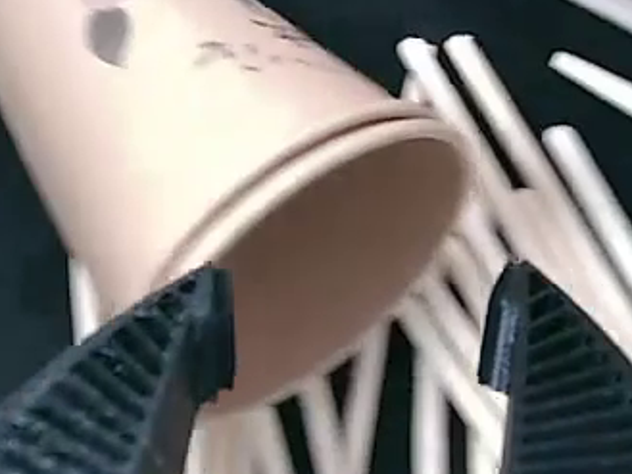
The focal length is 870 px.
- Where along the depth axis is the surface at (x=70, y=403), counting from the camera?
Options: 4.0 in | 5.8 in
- 4.0 in
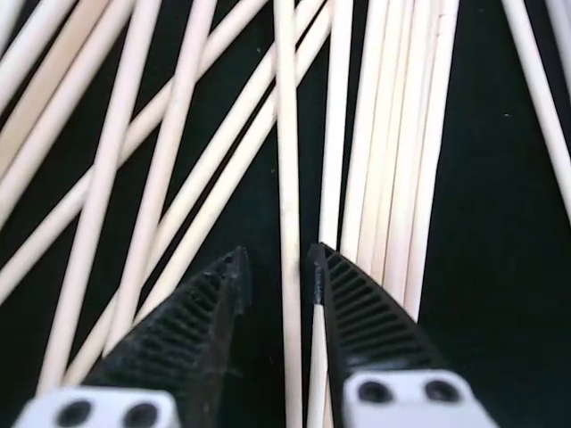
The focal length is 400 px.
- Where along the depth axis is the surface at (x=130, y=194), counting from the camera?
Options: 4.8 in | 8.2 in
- 4.8 in
